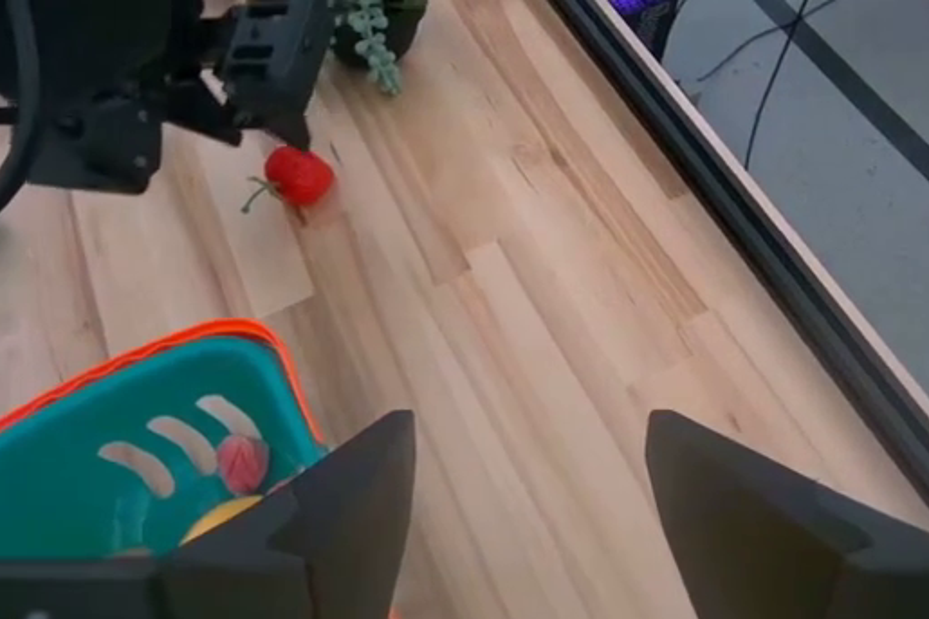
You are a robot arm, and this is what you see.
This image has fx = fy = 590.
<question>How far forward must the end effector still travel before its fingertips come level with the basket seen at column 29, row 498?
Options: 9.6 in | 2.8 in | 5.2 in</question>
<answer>5.2 in</answer>
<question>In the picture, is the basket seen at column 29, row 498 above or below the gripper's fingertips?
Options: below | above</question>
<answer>below</answer>
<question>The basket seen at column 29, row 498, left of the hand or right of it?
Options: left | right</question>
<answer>left</answer>
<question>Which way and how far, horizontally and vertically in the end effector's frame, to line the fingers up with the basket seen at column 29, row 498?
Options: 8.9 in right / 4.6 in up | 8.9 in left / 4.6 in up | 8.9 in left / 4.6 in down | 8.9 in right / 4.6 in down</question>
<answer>8.9 in left / 4.6 in down</answer>
